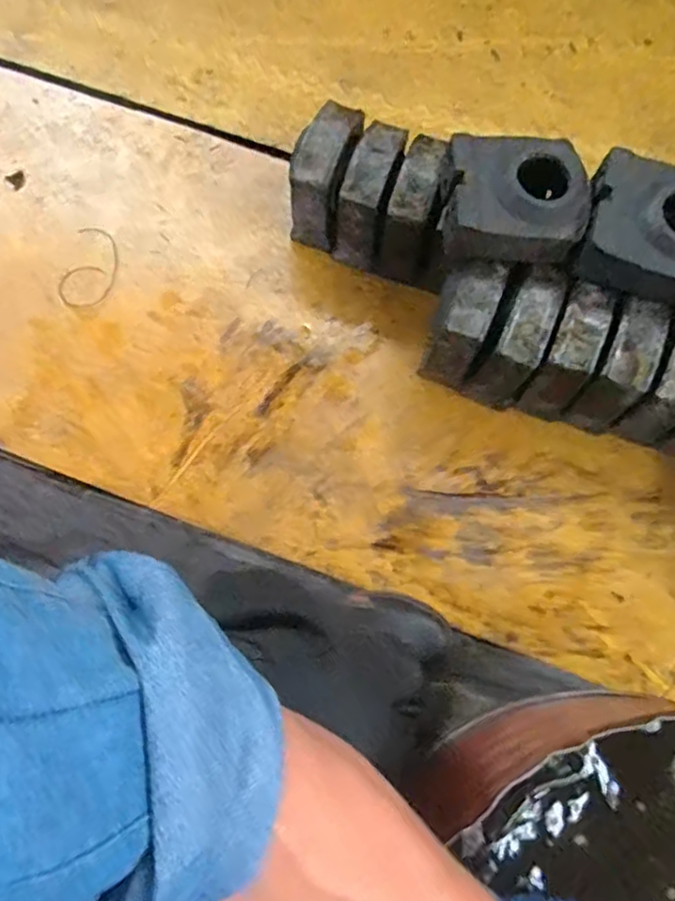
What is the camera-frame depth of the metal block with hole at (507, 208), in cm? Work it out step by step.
Opposite edges: (441, 215), (589, 215)
Physical size parallel to the image plane: about 19.9 cm
Size in the image = 589 - 441 = 148 px
Focal length: about 620 px
Distance from the camera = focal length * physical size / size in the image = 620 * 19.9 / 148 = 83.4 cm
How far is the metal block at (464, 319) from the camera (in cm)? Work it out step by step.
Opposite edges: (483, 263), (439, 383)
Physical size parallel to the image plane: about 18.9 cm
Size in the image = sqrt((483 - 439)^2 + (383 - 263)^2) = 128 px
Distance from the camera = focal length * physical size / size in the image = 620 * 18.9 / 128 = 91.5 cm
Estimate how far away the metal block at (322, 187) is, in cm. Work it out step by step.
Opposite edges: (336, 102), (300, 244)
Physical size parallel to the image plane: about 23.5 cm
Size in the image = sqrt((336 - 300)^2 + (244 - 102)^2) = 146 px
Distance from the camera = focal length * physical size / size in the image = 620 * 23.5 / 146 = 99.8 cm
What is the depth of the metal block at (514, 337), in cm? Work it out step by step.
Opposite edges: (559, 272), (484, 404)
Physical size parallel to the image plane: about 22.4 cm
Size in the image = sqrt((559 - 484)^2 + (404 - 272)^2) = 152 px
Distance from the camera = focal length * physical size / size in the image = 620 * 22.4 / 152 = 91.4 cm
